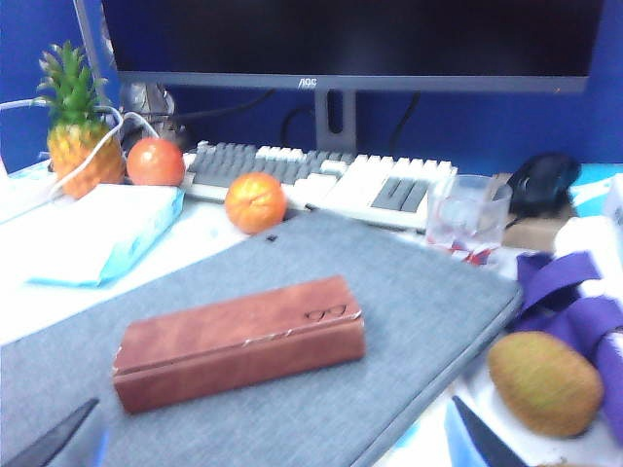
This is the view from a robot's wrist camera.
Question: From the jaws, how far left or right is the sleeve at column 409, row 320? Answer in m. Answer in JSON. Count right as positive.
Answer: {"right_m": 0.076}

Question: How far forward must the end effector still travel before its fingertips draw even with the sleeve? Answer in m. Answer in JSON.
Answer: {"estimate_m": 0.195}

